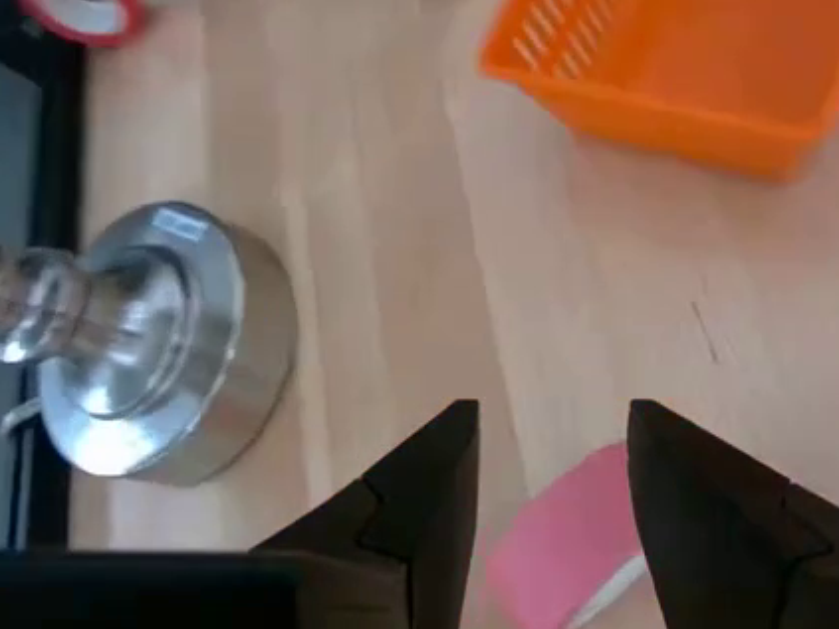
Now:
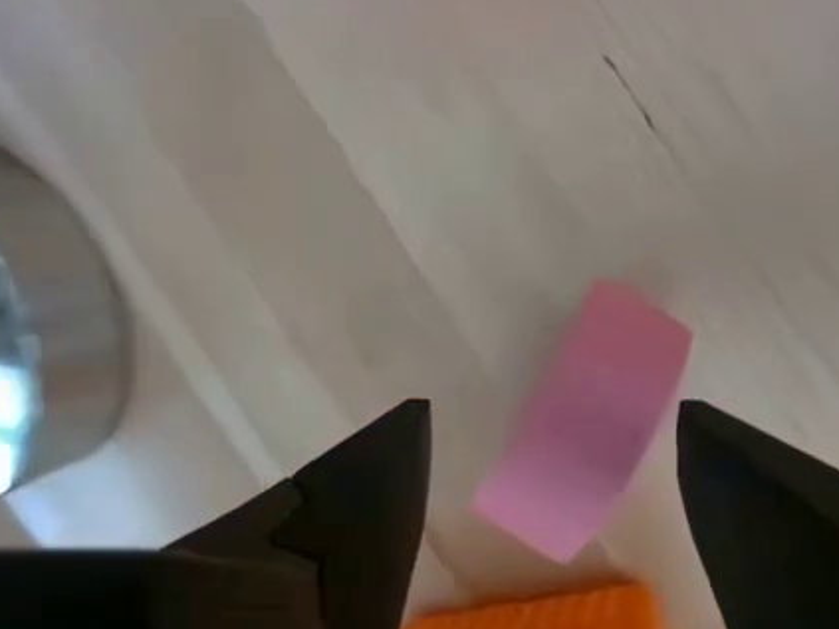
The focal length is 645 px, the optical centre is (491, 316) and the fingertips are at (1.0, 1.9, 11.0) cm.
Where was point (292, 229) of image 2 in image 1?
[431, 362]
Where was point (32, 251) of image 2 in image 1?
[258, 324]
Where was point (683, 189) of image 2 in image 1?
[727, 408]
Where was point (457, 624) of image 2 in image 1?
out of view
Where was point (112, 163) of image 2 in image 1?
[335, 291]
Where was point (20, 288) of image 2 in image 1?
[238, 342]
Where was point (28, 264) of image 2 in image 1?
[251, 331]
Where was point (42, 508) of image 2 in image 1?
[133, 515]
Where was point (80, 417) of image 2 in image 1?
[209, 451]
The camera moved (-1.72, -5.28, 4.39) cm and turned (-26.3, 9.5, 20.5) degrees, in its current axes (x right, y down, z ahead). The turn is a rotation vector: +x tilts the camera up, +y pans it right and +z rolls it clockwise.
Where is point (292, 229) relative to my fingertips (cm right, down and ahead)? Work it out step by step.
Same point in image 1: (431, 362)
Lens distortion: small
Corrected for the turn = (431, 362) rotated by (26.3, -9.5, -20.5) degrees = (278, 97)
Disparity in y = 97 - 229 = -132 px
Pixels from centre = 97 - 316 = -219 px
Depth = (focal length * move down - pixels from centre * move ahead) / disparity = (645 * (-5.28) - (-219) * 4.39) / (-132) = (-3405.6 - (-961.41)) / (-132) = -2444.19 / (-132) = 18.5 cm
Right of the camera = (x - centre x) * depth / focal length = (292 - 491) * 18.5 / 645 = -5.7 cm
Down from the camera = (y - centre y) * depth / focal length = (229 - 316) * 18.5 / 645 = -2.5 cm
Offset = (right, down, depth) - fingertips = (-5.7, -2.5, 18.5) - (1.0, 1.9, 11.0) = (-6.7, -4.4, 7.5) cm
Would closing now pinch that exact spot? no
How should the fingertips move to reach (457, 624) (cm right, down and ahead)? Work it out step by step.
Same point in image 1: out of view, so can't triangulate
Estimated depth ~ 20.4 cm
Right of the camera = (x - centre x) * depth / focal length = (457 - 491) * 20.4 / 645 = -1.1 cm
Down from the camera = (y - centre y) * depth / focal length = (624 - 316) * 20.4 / 645 = 9.7 cm
Offset = (right, down, depth) - fingertips = (-1.1, 9.7, 20.4) - (1.0, 1.9, 11.0) = (-2.1, 7.8, 9.4) cm
Would closing now pinch that exact spot? no
